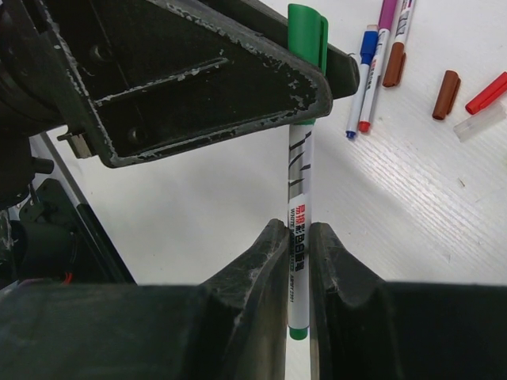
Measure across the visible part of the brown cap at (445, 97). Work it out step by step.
Actual span ≈ 4.3 cm
Opposite edges: (439, 119), (454, 72)
Span in the image = √((454 − 439)² + (119 − 72)²) = 49 px
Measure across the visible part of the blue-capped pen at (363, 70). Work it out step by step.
Actual span ≈ 11.1 cm
Opposite edges: (351, 139), (372, 24)
Span in the image = √((372 − 351)² + (139 − 24)²) = 117 px
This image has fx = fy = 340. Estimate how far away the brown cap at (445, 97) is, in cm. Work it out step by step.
Distance = focal length × actual span / span in the image = 340 × 4.3 / 49 = 29.8 cm
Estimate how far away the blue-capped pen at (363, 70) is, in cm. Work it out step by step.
Distance = focal length × actual span / span in the image = 340 × 11.1 / 117 = 32.3 cm
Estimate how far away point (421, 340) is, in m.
0.03
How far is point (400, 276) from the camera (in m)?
0.28
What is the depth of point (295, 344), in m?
0.29
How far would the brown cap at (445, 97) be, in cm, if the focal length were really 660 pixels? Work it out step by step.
Distance = focal length × actual span / span in the image = 660 × 4.3 / 49 = 57.9 cm
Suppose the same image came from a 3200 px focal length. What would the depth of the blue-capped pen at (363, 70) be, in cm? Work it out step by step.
Distance = focal length × actual span / span in the image = 3200 × 11.1 / 117 = 303.6 cm
